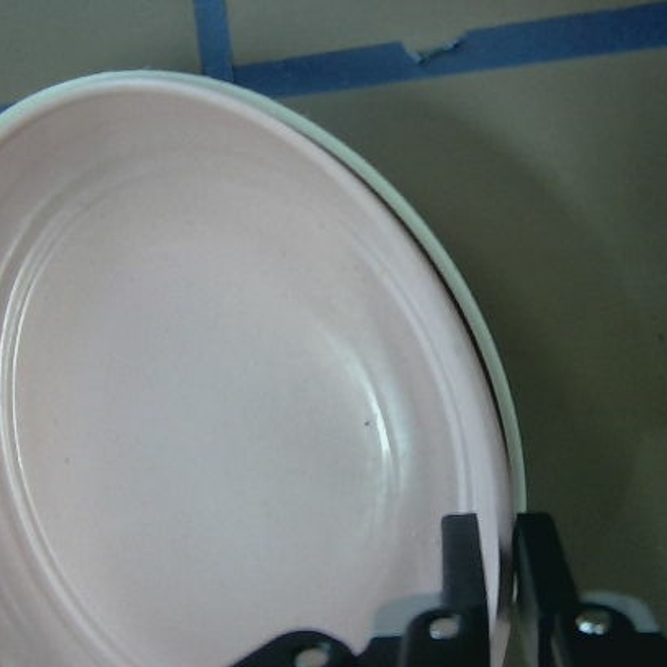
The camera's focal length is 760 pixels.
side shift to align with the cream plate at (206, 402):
Left: 7.7 centimetres.
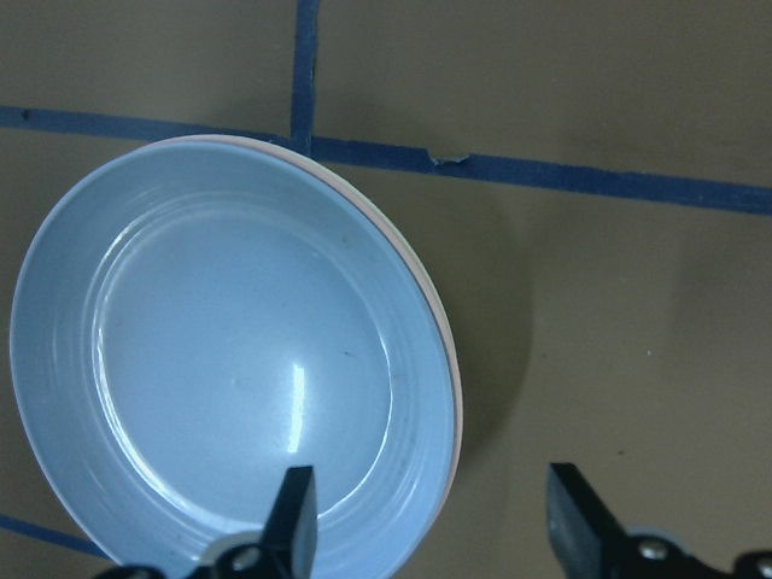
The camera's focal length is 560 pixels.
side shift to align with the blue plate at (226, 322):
Left: 8.7 centimetres.
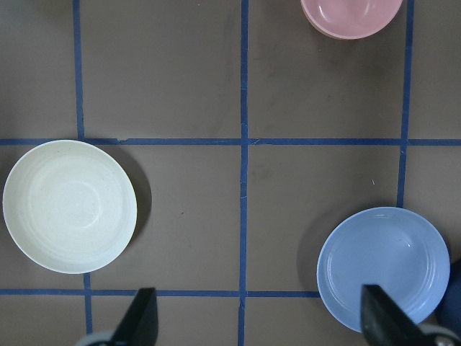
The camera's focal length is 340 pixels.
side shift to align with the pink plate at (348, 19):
Right: 15.2 centimetres.
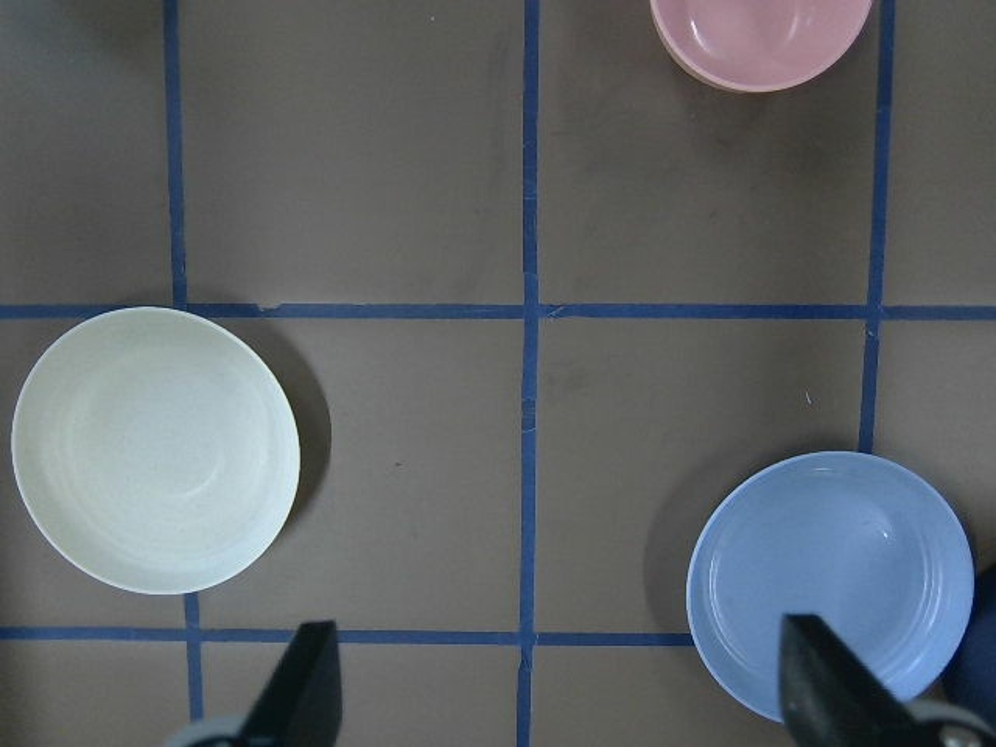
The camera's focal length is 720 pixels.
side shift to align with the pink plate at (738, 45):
Right: 14.4 centimetres.
